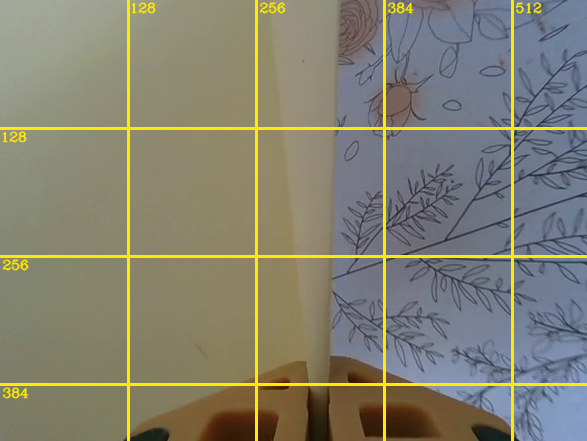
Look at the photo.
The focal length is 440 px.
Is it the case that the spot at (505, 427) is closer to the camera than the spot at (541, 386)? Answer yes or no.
yes
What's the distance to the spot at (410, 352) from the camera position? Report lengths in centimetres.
15.5 centimetres
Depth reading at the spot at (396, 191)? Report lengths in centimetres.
15.6 centimetres
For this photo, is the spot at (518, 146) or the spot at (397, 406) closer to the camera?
the spot at (397, 406)
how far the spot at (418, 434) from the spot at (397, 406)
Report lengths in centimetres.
0.6 centimetres
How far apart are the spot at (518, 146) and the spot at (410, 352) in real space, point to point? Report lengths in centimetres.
7.8 centimetres
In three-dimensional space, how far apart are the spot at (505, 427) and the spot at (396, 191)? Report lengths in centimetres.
10.2 centimetres
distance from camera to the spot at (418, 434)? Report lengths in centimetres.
7.1 centimetres
